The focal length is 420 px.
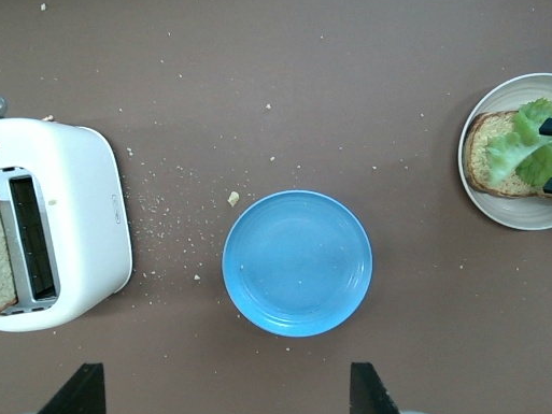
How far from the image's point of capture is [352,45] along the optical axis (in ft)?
1.818

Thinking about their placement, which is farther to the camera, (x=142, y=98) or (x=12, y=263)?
(x=142, y=98)

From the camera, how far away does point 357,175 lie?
1.865 feet

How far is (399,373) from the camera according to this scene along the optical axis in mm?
592

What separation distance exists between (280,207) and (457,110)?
267 millimetres

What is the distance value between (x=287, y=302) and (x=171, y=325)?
6.64 inches

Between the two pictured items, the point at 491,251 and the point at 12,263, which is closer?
the point at 12,263

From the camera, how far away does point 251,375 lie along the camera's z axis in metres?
0.590

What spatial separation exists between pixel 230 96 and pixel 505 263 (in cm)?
43.7

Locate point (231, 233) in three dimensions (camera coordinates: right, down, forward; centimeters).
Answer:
(-5.9, 3.6, 55.0)

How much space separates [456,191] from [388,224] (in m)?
0.100

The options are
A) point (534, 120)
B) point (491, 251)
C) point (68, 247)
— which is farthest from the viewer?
point (491, 251)

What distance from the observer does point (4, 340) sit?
0.583 metres

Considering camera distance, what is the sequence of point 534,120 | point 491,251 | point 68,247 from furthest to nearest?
1. point 491,251
2. point 534,120
3. point 68,247

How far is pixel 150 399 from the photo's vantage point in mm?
593

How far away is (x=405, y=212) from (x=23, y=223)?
1.522 ft

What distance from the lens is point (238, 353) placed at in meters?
0.587

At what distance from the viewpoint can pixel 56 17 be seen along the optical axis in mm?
546

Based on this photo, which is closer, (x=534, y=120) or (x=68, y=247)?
(x=68, y=247)

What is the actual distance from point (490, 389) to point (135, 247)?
538 mm

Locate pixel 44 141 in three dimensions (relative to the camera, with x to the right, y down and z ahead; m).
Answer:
(-0.231, -0.066, 0.405)

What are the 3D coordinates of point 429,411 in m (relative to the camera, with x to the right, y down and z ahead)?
(0.219, 0.292, 0.597)

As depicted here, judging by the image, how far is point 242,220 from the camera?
1.808 feet
